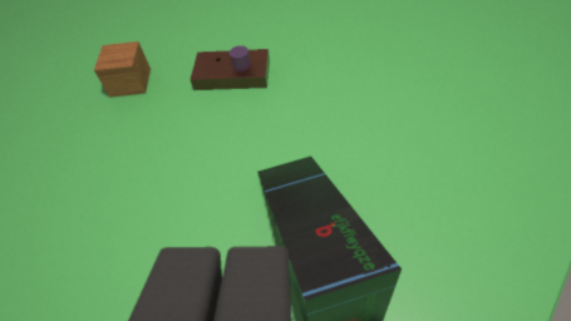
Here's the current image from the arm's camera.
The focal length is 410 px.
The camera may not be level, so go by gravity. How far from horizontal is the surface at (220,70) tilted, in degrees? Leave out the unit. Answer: 0
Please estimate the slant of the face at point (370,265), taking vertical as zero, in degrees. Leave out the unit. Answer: 58
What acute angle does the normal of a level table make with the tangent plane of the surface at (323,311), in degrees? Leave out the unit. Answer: 0
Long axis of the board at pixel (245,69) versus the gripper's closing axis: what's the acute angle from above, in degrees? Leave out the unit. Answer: 3
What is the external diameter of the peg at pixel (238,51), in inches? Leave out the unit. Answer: 0.7
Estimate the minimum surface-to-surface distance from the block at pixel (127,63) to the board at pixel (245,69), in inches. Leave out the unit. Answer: 1.8
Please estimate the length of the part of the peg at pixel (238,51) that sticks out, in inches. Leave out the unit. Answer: 0.6
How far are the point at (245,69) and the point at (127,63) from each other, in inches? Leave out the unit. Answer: 4.1
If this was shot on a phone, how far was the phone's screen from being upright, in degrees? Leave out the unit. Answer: 53
